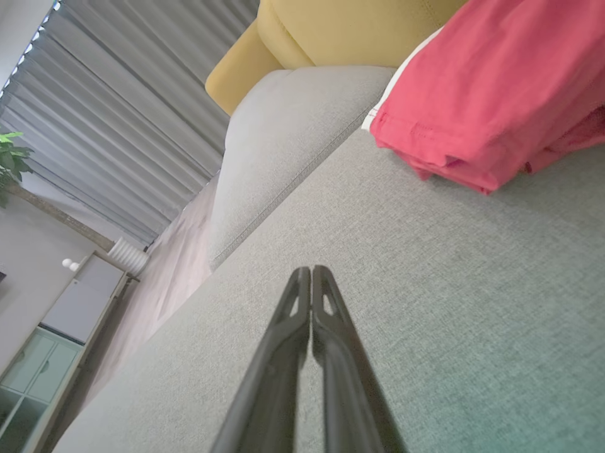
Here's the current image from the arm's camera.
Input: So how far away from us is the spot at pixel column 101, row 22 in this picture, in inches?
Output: Around 118.2 inches.
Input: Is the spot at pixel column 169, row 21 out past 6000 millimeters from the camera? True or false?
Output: false
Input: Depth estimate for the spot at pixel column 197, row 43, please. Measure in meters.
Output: Depth: 3.213 meters.
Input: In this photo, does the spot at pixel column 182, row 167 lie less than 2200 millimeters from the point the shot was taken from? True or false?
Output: false
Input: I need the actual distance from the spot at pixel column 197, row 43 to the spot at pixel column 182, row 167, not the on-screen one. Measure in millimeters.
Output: Approximately 1280 millimeters.
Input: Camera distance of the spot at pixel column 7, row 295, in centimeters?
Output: 226.3 centimeters from the camera.
